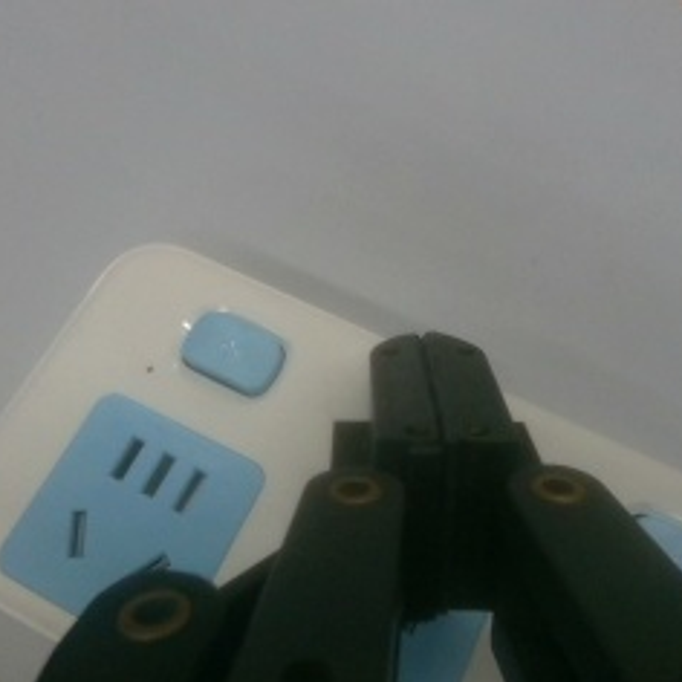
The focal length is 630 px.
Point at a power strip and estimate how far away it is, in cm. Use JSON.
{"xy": [157, 446], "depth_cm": 11.0}
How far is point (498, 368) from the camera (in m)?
0.15
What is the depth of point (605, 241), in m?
0.16
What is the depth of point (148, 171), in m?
0.17
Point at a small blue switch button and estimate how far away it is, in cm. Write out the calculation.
Position in the image: (232, 351)
Endpoints: (192, 330), (278, 373)
Size in pixels = √((278 - 192)² + (373 - 330)²) = 96 px
True size ≈ 1.8 cm
Depth = focal length × true size / size in pixels = 630 × 1.8 / 96 = 11.8 cm
